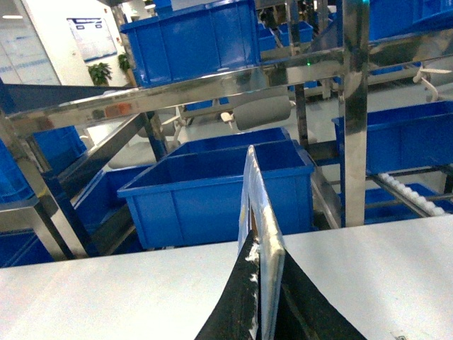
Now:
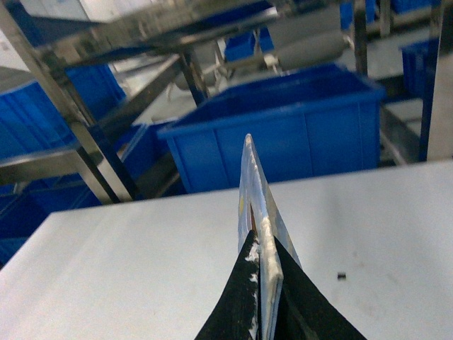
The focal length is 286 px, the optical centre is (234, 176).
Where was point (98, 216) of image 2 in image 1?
[50, 272]
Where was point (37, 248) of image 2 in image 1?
out of view
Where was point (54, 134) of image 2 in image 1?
[10, 189]
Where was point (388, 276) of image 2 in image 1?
hidden
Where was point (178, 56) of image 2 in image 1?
[140, 112]
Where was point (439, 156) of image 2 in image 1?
[353, 223]
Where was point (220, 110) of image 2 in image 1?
[178, 166]
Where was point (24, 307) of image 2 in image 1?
out of view
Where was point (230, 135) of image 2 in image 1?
[186, 197]
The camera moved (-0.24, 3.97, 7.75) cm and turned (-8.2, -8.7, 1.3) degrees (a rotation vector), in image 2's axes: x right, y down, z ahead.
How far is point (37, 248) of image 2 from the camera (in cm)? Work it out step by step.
Match in image 1: out of view, so can't triangulate
Estimated depth ≈ 62.8 cm
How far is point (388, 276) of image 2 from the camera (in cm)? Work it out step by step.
Match in image 1: hidden, so can't triangulate
Estimated depth ≈ 35.3 cm
